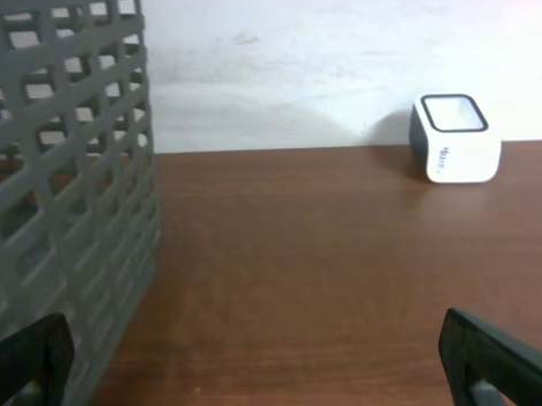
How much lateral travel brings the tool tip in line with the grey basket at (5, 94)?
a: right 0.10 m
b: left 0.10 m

b

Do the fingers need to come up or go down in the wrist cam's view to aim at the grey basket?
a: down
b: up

b

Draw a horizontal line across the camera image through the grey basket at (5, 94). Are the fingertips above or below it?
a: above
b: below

b

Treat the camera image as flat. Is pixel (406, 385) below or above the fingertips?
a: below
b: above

a

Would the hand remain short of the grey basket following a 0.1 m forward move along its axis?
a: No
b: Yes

a

